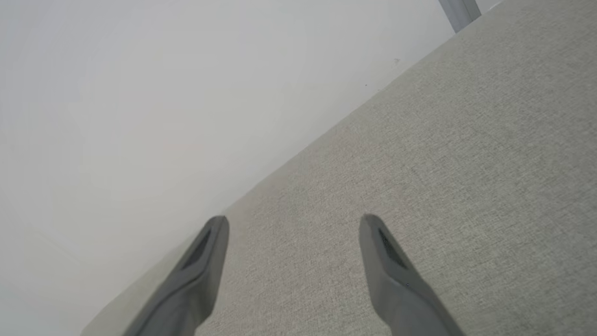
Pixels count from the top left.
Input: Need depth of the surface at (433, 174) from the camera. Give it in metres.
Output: approximately 0.260 metres
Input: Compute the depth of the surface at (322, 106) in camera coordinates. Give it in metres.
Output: approximately 0.613 metres
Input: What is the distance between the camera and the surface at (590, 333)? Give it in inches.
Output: approximately 5.7 inches
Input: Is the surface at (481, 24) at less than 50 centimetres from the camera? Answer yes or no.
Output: yes
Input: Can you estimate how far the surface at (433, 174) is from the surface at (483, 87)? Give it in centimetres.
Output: approximately 10.5 centimetres
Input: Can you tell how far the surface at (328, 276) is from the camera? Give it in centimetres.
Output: approximately 26.0 centimetres
